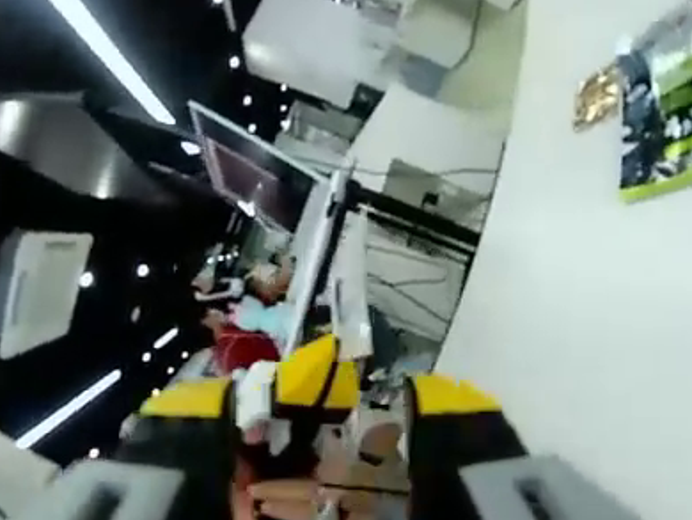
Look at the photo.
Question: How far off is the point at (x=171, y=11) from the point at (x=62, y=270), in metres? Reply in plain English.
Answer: I'd say 2.55 meters.

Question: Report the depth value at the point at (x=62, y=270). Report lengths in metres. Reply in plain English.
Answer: Estimated at 2.25 meters.

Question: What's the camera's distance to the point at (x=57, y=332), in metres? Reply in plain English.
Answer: Estimated at 2.41 meters.

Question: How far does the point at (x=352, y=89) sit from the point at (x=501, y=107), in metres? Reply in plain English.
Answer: I get 2.50 meters.

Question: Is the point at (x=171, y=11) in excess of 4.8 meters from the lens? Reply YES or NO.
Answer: NO.

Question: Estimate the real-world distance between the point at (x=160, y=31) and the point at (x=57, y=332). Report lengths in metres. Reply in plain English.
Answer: About 2.92 meters.

